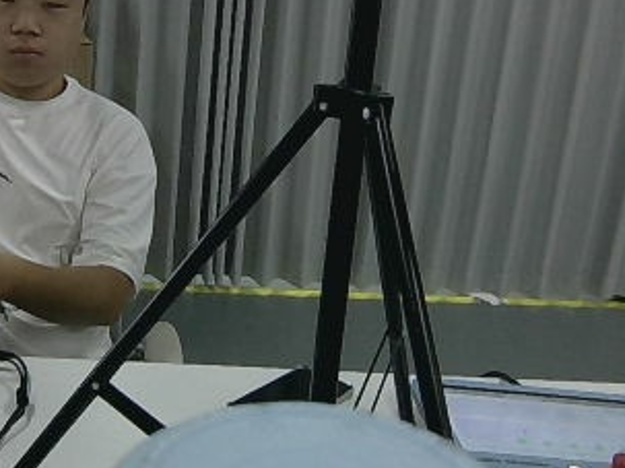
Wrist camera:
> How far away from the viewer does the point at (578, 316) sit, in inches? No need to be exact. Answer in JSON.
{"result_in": 145}
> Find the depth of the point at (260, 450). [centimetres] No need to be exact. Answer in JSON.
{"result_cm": 13}
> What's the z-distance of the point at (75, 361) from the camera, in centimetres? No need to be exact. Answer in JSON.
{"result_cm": 117}
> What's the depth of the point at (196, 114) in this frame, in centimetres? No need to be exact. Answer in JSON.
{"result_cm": 339}
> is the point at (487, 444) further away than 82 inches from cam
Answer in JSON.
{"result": false}
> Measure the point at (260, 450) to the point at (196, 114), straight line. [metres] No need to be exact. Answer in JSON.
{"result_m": 3.31}
